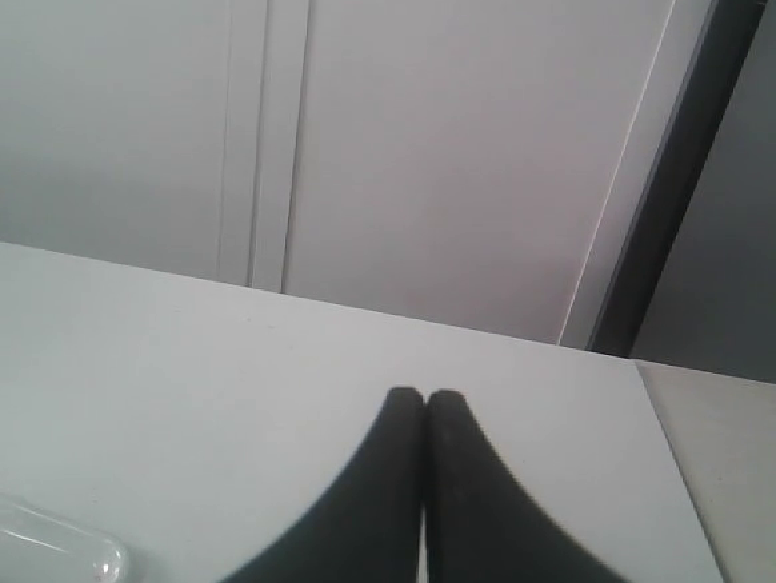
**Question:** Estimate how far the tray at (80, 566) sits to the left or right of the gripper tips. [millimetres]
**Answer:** 219mm to the left

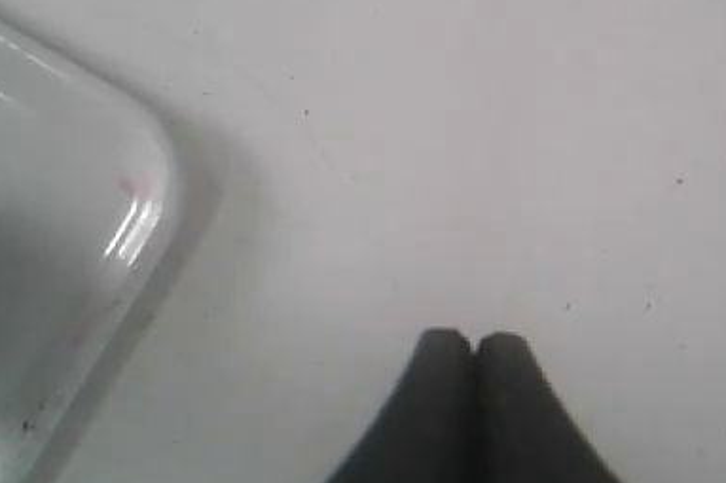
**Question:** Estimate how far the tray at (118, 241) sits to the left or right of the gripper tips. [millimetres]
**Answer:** 105mm to the left

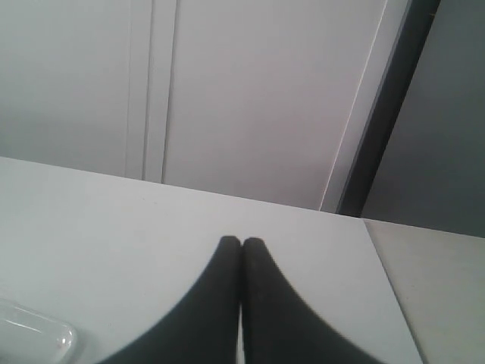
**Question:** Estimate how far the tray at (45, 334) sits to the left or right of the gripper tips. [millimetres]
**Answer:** 222mm to the left

